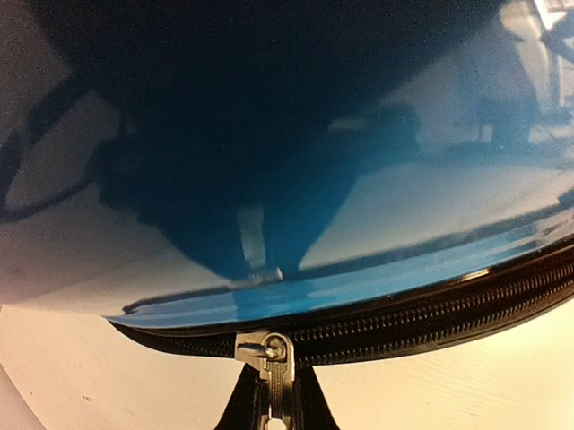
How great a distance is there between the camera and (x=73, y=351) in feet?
0.764

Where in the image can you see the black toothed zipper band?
[430,309]

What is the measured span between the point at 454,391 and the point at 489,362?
0.107 ft

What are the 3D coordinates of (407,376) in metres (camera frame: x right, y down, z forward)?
(0.088, 0.114, 0.174)

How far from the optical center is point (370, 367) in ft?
0.597

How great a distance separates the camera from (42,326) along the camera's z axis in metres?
0.250

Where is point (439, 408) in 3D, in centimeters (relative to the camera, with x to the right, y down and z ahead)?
(11.1, 13.8, 16.0)

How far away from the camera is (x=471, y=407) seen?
0.154 metres

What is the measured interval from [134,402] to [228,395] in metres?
0.092

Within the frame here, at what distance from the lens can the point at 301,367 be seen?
81mm

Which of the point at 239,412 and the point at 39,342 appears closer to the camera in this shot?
the point at 239,412

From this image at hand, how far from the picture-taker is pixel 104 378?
0.218 metres

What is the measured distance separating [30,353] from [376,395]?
1.188 feet

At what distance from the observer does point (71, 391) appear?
8.65 inches

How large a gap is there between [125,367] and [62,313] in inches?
3.91

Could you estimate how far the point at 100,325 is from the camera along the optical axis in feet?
0.771

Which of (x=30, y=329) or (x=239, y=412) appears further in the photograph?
(x=30, y=329)

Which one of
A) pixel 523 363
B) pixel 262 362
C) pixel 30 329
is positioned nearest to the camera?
pixel 262 362
